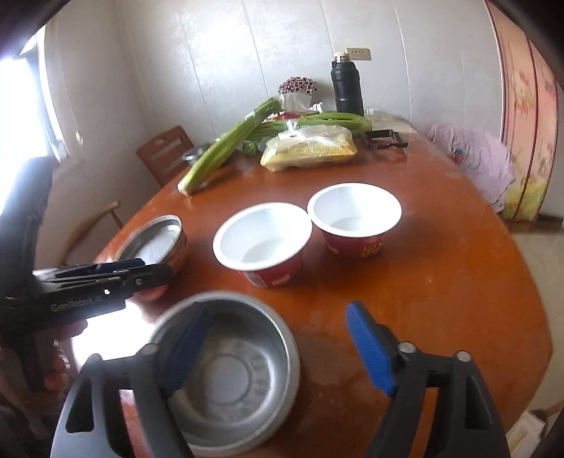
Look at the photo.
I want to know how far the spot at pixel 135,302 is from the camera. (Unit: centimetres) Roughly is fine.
26
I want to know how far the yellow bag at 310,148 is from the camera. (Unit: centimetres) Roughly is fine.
43
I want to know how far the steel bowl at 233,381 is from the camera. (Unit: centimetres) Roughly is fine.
17
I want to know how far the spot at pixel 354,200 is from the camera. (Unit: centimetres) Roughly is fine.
27
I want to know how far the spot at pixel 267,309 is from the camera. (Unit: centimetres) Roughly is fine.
17
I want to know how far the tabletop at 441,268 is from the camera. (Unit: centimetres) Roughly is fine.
20
